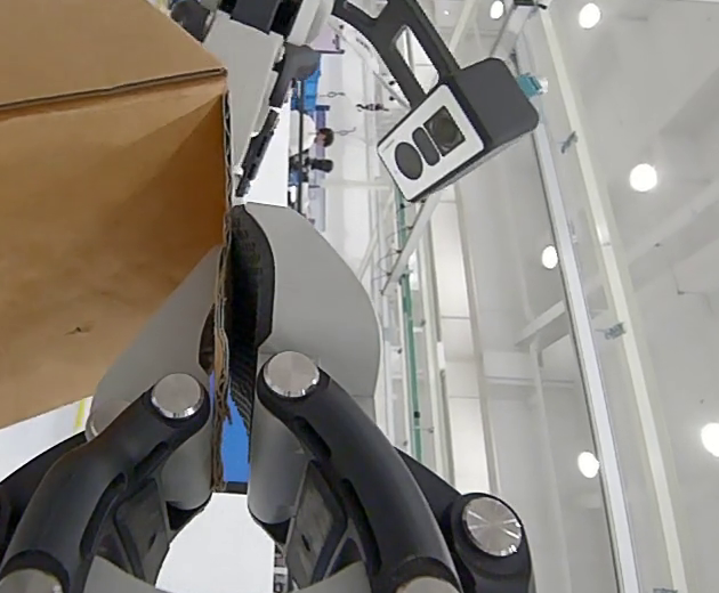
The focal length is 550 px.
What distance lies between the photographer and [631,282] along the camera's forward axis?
4.37 meters

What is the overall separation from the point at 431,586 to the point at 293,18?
0.17 metres

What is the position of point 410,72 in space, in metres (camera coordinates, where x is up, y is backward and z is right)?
(0.103, -0.252, 0.021)

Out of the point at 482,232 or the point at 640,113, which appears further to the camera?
the point at 482,232

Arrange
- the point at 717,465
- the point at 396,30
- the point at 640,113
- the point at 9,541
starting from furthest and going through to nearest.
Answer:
the point at 640,113 > the point at 717,465 > the point at 396,30 > the point at 9,541

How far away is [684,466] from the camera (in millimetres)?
3909

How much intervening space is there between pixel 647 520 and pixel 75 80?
4.48 meters

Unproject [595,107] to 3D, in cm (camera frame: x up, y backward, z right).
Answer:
(156.4, -476.2, 192.7)

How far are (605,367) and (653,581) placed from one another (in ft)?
4.41

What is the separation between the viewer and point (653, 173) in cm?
426.4

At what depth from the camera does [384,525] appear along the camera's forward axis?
7.0 centimetres

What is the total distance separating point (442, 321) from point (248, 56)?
5232 millimetres

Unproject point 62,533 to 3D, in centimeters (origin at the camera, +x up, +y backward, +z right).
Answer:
(-2.8, -6.1, -3.5)

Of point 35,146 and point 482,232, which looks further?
point 482,232

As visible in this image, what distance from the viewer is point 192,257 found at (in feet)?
0.40

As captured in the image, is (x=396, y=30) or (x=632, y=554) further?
(x=632, y=554)

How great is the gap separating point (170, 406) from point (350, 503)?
0.093ft

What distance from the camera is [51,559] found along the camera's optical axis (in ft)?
0.19

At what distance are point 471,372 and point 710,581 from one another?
7.021ft

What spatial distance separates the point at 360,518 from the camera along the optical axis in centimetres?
7.2

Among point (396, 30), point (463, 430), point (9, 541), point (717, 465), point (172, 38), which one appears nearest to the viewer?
point (9, 541)

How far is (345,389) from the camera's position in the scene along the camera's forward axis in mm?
88

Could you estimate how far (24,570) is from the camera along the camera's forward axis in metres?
0.06
